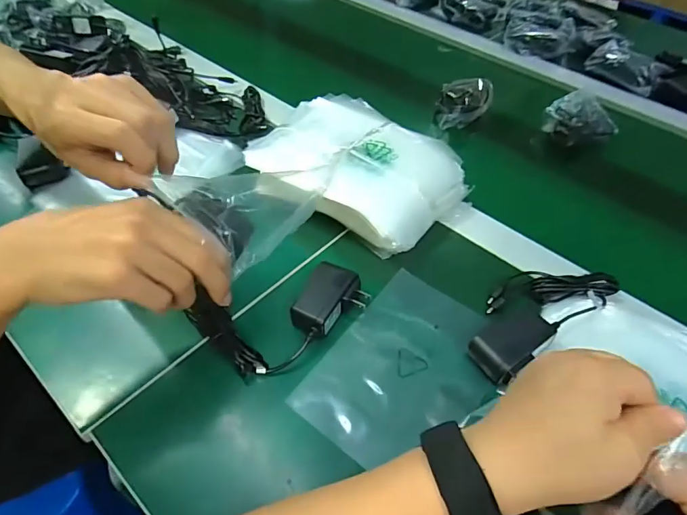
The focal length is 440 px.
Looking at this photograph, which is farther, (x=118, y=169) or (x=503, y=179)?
(x=503, y=179)

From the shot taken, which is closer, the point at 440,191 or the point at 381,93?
the point at 440,191

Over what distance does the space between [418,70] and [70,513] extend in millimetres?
1178

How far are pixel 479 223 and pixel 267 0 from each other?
0.995 m

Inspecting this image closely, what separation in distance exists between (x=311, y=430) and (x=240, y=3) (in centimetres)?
119.3

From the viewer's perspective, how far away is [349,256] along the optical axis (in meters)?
0.485

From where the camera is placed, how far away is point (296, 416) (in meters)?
0.361

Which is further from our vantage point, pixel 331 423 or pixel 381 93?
pixel 381 93

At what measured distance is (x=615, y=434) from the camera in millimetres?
206

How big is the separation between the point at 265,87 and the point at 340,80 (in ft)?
0.745

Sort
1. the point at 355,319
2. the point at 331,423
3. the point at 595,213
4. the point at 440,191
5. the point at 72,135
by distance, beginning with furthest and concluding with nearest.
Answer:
the point at 595,213 > the point at 440,191 > the point at 355,319 > the point at 331,423 > the point at 72,135

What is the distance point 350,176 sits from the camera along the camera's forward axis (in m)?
0.487

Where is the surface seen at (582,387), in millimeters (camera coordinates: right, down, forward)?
(116, 63, 211)

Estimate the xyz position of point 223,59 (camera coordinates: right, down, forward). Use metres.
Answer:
(-0.346, -0.569, 1.253)

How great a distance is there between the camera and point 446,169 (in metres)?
0.506

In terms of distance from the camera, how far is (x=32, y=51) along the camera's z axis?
0.591 meters

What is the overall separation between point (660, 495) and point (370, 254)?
12.74 inches

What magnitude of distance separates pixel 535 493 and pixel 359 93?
1221 millimetres

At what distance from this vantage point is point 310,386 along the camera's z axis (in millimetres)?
377

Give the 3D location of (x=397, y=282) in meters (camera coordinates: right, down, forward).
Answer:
(0.057, 0.026, 0.457)

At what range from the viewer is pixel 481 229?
1.705ft

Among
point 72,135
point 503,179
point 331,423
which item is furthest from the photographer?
point 503,179

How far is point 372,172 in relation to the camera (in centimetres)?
48.6
